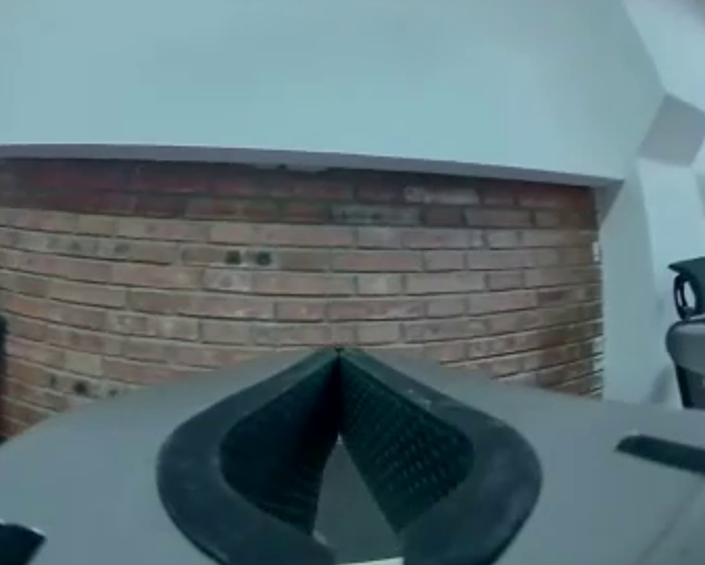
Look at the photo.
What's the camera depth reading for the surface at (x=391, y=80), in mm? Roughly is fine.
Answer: 623 mm
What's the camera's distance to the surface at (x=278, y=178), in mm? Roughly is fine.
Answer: 724 mm
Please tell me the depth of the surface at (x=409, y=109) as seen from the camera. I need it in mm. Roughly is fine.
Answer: 634 mm
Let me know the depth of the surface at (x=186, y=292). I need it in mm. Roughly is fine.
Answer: 694 mm
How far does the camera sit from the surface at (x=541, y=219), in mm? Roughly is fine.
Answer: 864 mm
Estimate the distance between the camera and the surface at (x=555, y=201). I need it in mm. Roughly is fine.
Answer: 876 mm
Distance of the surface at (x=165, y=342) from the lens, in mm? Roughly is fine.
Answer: 687 mm
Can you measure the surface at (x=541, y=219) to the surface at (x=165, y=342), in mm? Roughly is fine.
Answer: 1068 mm
